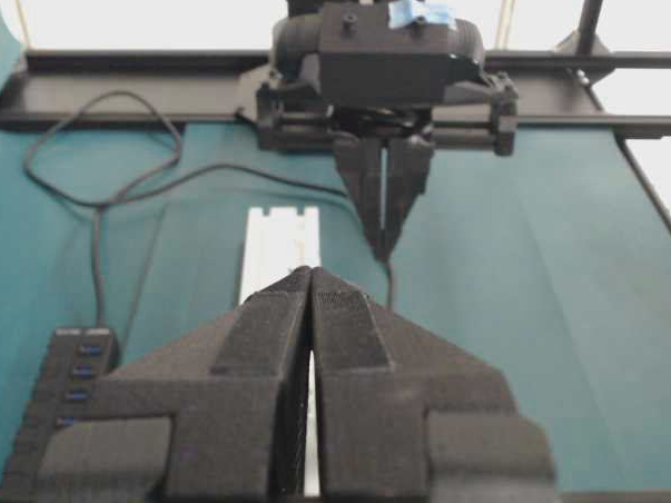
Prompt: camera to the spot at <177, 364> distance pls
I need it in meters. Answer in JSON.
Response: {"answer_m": 0.092}

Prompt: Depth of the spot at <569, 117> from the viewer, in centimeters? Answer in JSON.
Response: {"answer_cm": 77.4}

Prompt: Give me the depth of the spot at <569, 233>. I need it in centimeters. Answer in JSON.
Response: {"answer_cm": 63.2}

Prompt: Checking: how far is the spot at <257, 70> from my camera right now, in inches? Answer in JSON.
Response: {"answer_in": 32.8}

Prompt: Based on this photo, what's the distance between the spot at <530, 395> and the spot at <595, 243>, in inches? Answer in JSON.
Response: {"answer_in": 7.7}

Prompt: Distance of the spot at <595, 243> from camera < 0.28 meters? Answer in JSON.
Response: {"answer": false}

